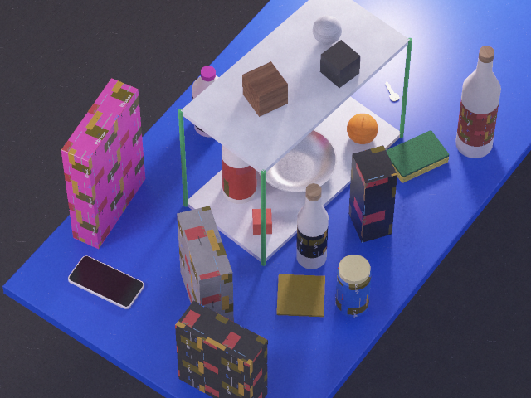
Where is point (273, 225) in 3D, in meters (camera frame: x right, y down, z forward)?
(0.016, 0.054, 4.182)

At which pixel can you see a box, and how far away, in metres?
[372, 193], 4.039 metres

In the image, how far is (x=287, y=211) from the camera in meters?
4.20

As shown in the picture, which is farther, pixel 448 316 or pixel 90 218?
pixel 448 316

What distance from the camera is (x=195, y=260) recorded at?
3903 mm

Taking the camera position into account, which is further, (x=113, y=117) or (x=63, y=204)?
(x=63, y=204)

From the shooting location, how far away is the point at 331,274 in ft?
13.55

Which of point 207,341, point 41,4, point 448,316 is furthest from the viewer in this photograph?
point 41,4

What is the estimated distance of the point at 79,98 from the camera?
17.219ft

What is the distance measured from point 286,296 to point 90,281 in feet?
1.27

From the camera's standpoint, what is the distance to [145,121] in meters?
5.21

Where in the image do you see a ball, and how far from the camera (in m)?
(327, 30), 4.011 m

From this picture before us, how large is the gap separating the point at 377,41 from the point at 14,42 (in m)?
1.55

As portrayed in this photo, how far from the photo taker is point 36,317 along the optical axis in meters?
4.88

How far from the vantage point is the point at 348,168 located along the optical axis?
167.78 inches

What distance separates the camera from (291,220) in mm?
4190

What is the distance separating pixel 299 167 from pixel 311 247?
0.798 ft

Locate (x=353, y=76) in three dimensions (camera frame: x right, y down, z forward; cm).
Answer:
(16.7, -23.4, 400.5)

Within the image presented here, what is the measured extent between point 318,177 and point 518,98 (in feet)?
1.55
